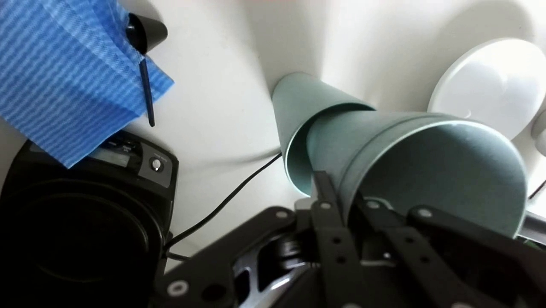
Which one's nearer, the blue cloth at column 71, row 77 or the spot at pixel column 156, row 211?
The blue cloth at column 71, row 77
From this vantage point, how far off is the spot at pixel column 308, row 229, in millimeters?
121 mm
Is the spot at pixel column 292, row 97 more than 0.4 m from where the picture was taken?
No
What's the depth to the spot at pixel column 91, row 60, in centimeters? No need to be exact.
30 cm
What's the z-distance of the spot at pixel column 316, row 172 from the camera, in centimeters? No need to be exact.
17 cm
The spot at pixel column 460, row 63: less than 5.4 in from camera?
No
